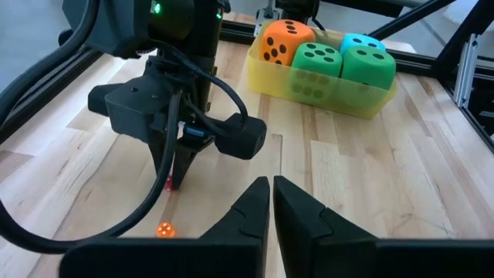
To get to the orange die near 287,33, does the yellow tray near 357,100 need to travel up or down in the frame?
up

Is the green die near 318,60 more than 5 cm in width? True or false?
true

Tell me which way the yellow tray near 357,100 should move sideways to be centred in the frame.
left

